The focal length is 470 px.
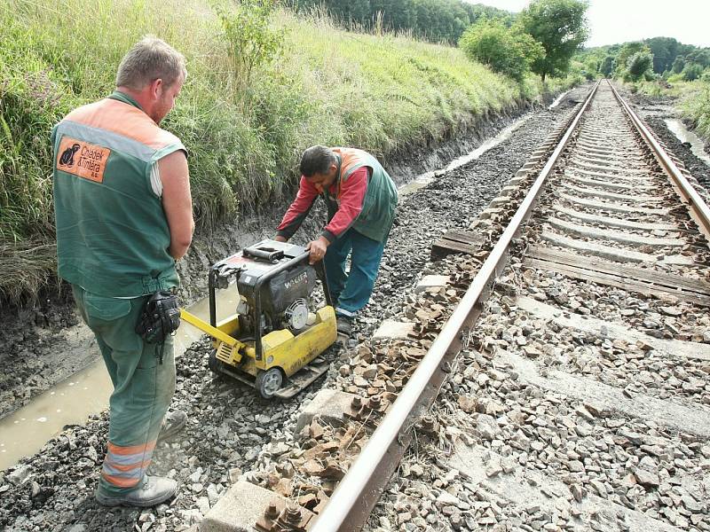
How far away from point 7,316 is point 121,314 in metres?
1.96

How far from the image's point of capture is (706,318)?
3.27m

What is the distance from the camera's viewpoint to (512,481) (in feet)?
6.53

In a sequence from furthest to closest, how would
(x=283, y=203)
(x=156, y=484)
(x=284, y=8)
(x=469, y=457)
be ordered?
(x=284, y=8) > (x=283, y=203) > (x=156, y=484) > (x=469, y=457)

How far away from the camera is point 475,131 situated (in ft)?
46.0

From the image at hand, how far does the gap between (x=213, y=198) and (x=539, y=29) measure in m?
39.1

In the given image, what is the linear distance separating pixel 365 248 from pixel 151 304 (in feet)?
7.33

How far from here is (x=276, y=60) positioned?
686cm

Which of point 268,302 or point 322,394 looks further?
point 268,302

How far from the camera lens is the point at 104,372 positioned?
3.77 meters

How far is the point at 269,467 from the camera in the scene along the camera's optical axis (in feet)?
7.44

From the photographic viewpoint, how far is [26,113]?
3.69 m

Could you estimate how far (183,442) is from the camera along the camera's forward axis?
2953 mm

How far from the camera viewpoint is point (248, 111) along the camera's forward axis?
582 centimetres

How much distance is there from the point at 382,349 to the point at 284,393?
0.78 metres

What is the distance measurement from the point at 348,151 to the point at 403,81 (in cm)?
794

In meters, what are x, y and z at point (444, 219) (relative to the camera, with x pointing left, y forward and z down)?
(-1.27, 6.69, -0.66)

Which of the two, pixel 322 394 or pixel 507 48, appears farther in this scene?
pixel 507 48

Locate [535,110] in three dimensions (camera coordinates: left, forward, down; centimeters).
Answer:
(-934, 2438, -806)

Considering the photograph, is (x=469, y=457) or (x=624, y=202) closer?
(x=469, y=457)

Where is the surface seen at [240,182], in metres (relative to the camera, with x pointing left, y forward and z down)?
(1.29, 5.33, -0.95)

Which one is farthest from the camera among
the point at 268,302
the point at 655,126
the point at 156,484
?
the point at 655,126

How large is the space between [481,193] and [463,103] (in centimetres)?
664
